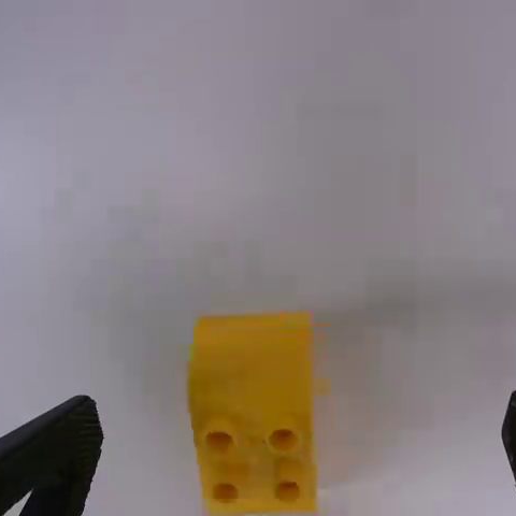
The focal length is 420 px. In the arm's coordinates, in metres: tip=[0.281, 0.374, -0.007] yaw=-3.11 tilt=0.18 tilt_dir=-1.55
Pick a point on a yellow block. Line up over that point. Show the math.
Yellow block: at (255, 414)
Spot straight below the gripper: (301, 403)
Error right in the picture ≈ -0.011 m
Error up in the picture ≈ -0.002 m
Picture right, in the arm's axes = (cos(yaw), sin(yaw)) = (cos(-3.11), sin(-3.11)) = (-1.000, -0.032)
Picture up, in the arm's axes = (-sin(yaw), cos(yaw)) = (0.032, -1.000)
Move = error right × picture right + error up × picture up = -0.011 × (-1.000, -0.032) + (-0.002) × (0.032, -1.000) = (0.011, 0.002) m
New position = tip + move = (0.281, 0.374) + (0.011, 0.002) = (0.292, 0.376) m
Length of the move = √(0.011² + 0.002²) = 0.011 m
Lined up to begin with (within 0.02 m)? 0.011 < 0.02, so yes
